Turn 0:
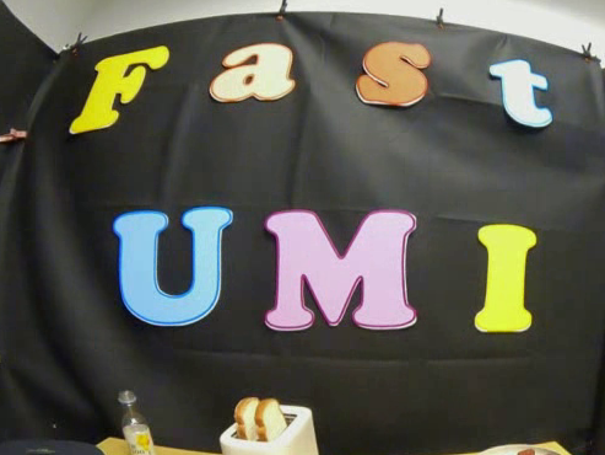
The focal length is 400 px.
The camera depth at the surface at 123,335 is 95.0 centimetres.
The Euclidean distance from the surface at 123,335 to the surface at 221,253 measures 37.3 centimetres.
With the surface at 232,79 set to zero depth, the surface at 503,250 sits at -16.6 centimetres.
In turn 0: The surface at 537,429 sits 80.3 centimetres from the camera.
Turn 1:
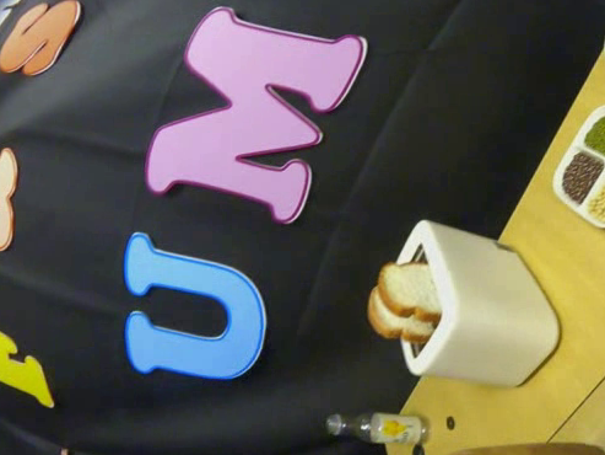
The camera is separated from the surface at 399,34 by 59.0 centimetres.
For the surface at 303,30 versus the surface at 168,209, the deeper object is the surface at 168,209.
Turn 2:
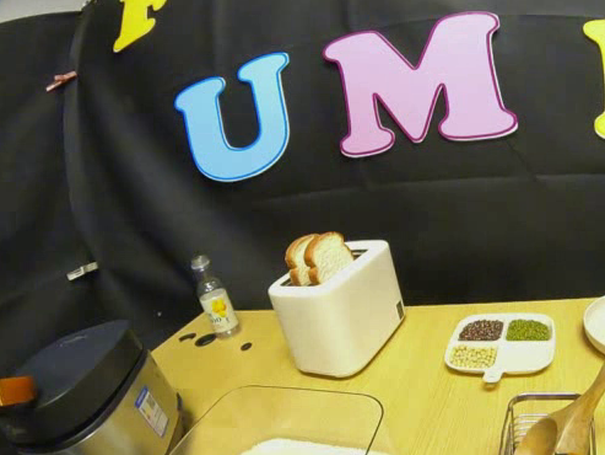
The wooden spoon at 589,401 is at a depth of 21.6 centimetres.
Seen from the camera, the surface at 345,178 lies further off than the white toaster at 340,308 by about 30.6 centimetres.
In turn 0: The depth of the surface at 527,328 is 87.3 centimetres.
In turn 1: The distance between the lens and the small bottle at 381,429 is 57.6 centimetres.
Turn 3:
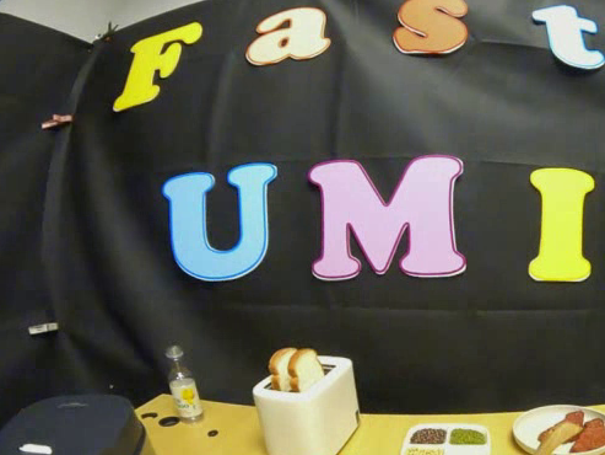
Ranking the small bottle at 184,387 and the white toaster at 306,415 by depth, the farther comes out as the small bottle.
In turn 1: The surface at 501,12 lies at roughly 55.9 centimetres from the camera.
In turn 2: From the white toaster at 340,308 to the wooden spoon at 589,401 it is 36.5 centimetres.
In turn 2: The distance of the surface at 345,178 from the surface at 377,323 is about 38.1 centimetres.
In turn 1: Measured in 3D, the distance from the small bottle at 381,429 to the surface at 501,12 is 87.7 centimetres.
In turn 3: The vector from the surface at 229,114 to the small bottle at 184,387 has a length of 78.4 centimetres.
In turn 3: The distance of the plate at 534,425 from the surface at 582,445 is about 14.0 centimetres.
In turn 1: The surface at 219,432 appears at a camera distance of 83.6 centimetres.
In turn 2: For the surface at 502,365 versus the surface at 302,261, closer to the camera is the surface at 502,365.
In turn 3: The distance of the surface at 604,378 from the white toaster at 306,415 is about 79.4 centimetres.
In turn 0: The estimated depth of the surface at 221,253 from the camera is 97.6 centimetres.
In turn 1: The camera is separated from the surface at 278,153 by 66.1 centimetres.
